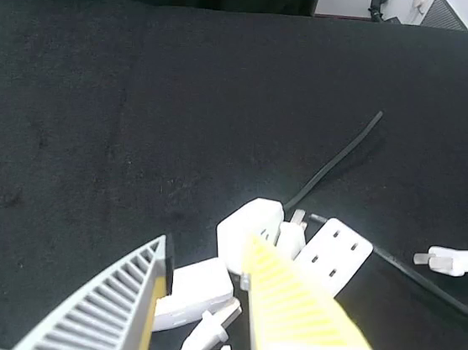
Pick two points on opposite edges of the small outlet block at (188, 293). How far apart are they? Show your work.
Real span ~ 2.8 cm
Edge pixels: (180, 267), (196, 319)
Apparent span = sqrt((196 - 180)**2 + (319 - 267)**2) = 54 px
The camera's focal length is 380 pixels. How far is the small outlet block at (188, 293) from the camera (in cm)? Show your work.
Distance from the camera = focal length * real span / apparent span = 380 * 2.8 / 54 = 19.7 cm
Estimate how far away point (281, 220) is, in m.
0.236
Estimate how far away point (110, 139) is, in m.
0.292
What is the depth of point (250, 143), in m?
0.297
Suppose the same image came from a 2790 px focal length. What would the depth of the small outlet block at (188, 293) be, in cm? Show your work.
Distance from the camera = focal length * real span / apparent span = 2790 * 2.8 / 54 = 144.7 cm
